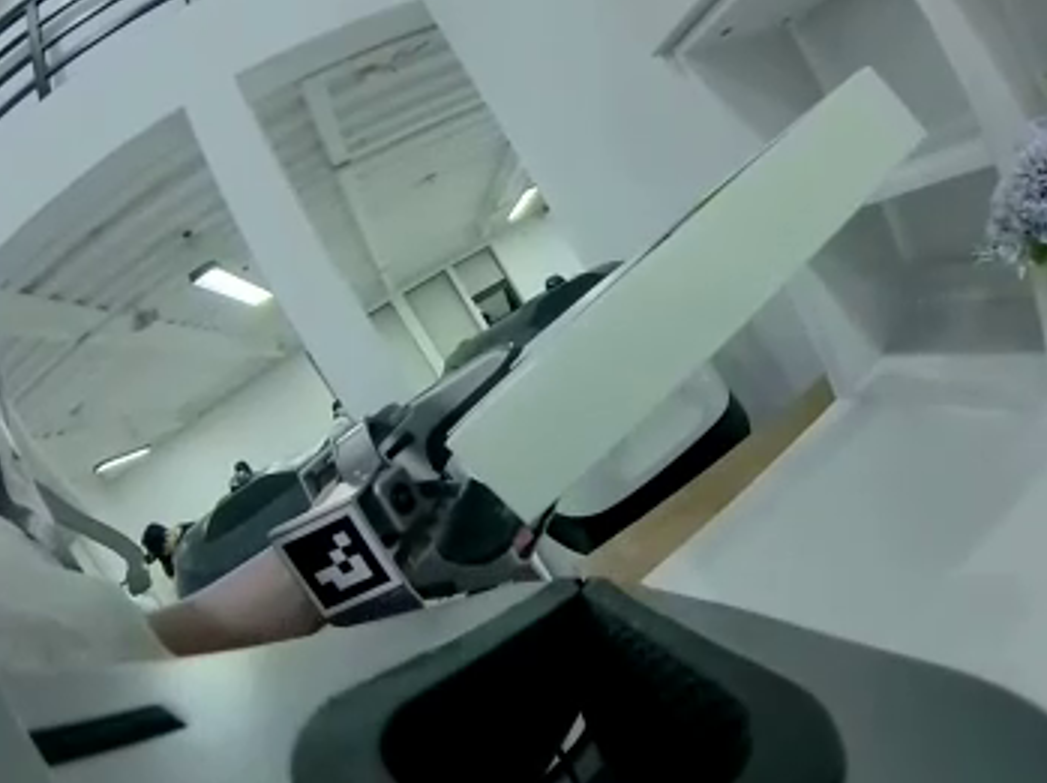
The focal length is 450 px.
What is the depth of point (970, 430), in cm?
36.3
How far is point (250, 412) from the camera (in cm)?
369.7
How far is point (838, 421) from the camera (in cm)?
50.9
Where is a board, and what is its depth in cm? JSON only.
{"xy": [676, 304], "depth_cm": 22.0}
